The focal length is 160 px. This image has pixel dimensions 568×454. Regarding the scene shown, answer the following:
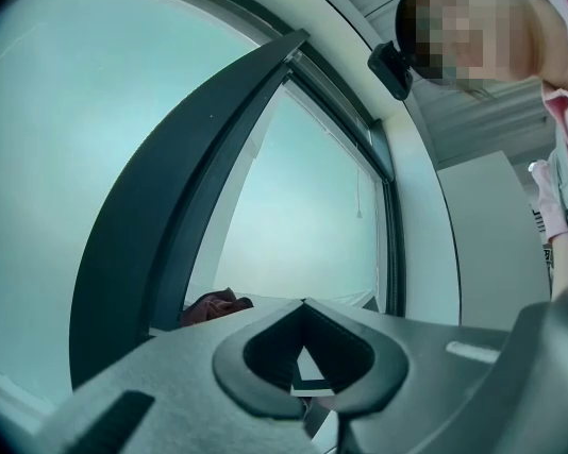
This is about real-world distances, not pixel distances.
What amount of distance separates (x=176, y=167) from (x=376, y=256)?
2.696 ft

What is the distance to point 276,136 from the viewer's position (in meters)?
0.45

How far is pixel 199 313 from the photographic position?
16.0 cm

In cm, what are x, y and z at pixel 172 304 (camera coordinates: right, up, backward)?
(-13.8, -9.5, -16.9)

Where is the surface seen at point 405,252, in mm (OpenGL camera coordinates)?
(620, -136, -690)

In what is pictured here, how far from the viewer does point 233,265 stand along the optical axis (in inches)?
12.31

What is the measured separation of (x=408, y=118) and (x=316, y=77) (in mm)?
774

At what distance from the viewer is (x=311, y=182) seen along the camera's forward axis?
503 millimetres

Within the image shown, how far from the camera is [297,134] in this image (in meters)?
0.51

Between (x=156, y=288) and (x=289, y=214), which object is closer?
(x=156, y=288)

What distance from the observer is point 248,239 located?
342 millimetres

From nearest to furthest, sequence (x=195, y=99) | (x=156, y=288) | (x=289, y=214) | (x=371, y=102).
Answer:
(x=156, y=288)
(x=195, y=99)
(x=289, y=214)
(x=371, y=102)

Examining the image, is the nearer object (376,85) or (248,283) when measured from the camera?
(248,283)

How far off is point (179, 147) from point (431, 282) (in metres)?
0.96

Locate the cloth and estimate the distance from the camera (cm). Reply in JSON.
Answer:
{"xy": [215, 305], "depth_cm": 16.9}

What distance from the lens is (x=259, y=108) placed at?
1.016 feet

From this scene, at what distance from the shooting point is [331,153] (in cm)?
62.5

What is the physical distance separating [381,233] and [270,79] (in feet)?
2.67
